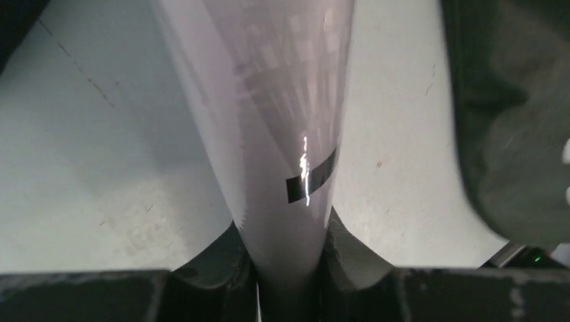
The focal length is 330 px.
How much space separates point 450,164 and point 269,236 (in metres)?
0.231

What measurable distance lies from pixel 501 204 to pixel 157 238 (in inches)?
11.50

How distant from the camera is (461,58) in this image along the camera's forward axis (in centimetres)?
20.9

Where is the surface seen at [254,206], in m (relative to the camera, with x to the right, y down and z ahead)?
(-0.008, 0.012, 0.086)

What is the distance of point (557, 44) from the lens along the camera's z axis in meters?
0.200

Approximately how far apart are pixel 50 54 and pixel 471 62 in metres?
0.220

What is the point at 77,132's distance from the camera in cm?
12.2

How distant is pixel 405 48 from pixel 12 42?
178 millimetres

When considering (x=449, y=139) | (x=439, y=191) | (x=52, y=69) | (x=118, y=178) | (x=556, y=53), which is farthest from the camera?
(x=439, y=191)

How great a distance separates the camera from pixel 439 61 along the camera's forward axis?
0.210 meters

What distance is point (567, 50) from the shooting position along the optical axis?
8.09 inches

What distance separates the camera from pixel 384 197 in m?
0.238

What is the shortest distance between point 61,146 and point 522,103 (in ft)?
0.864

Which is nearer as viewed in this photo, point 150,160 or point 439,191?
point 150,160

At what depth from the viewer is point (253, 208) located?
0.282ft

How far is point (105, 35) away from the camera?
0.378 ft

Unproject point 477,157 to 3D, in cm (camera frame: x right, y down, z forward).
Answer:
(15.2, -0.3, 25.5)

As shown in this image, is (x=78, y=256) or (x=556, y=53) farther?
(x=556, y=53)

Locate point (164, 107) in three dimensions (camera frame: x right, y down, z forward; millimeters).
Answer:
(-48, -21, 135)

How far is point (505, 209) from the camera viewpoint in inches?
11.76

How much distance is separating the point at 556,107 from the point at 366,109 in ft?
0.499

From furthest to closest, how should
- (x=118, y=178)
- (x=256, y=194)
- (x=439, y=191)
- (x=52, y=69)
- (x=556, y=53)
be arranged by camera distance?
(x=439, y=191) > (x=556, y=53) > (x=118, y=178) > (x=52, y=69) > (x=256, y=194)

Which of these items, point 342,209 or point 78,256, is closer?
point 78,256
